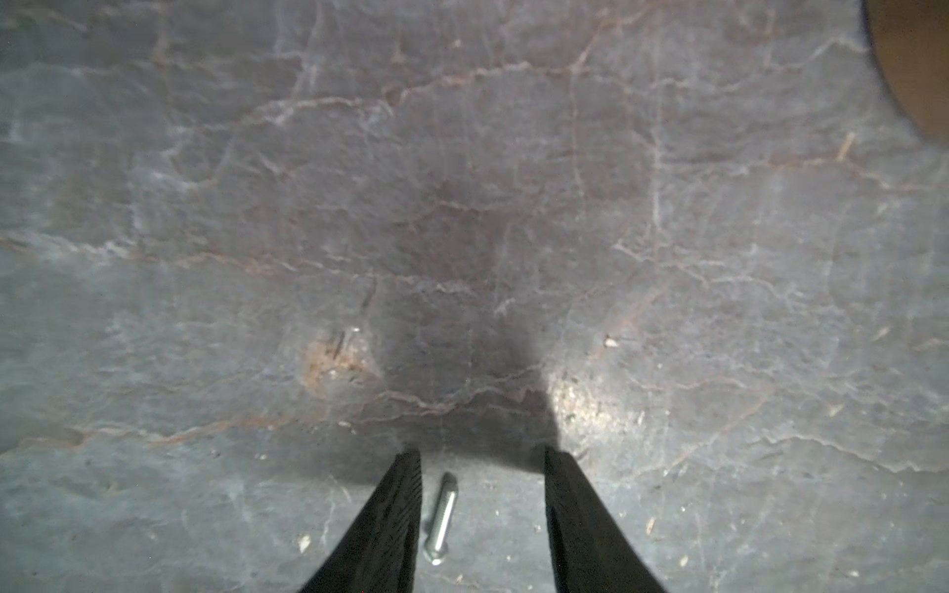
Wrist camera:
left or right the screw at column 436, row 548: left
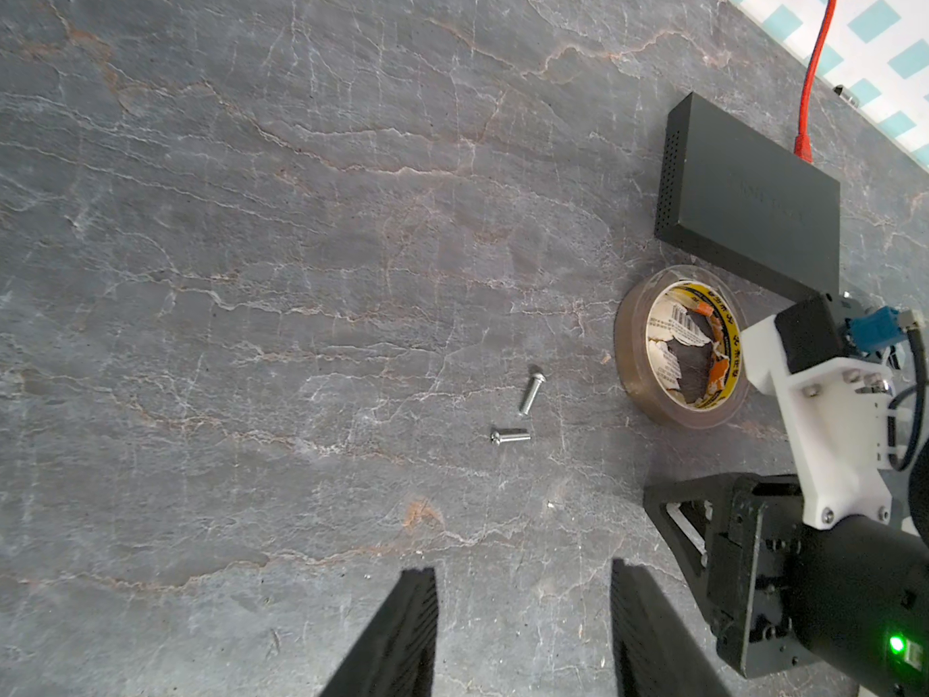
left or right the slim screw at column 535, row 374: right
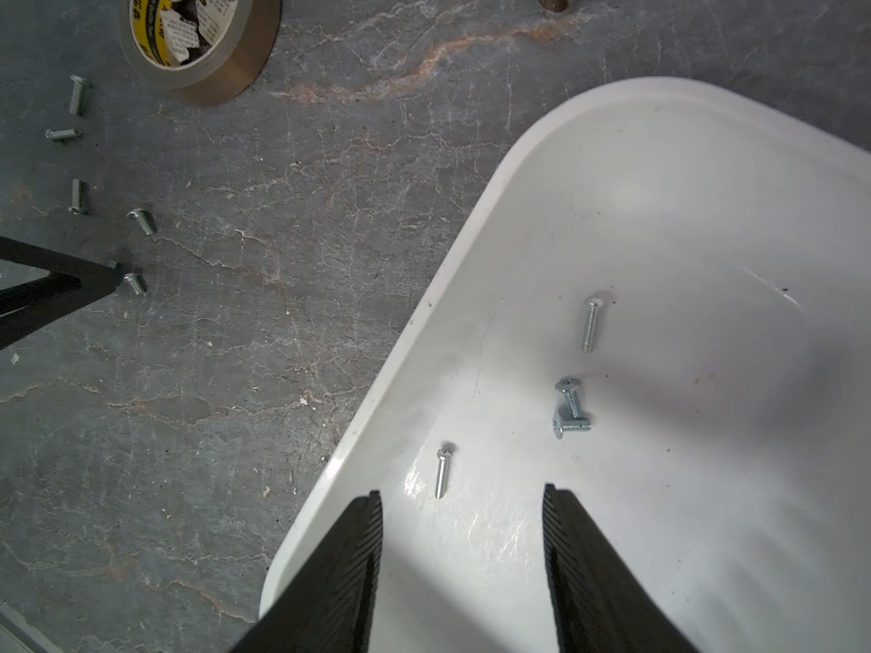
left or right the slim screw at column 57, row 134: left
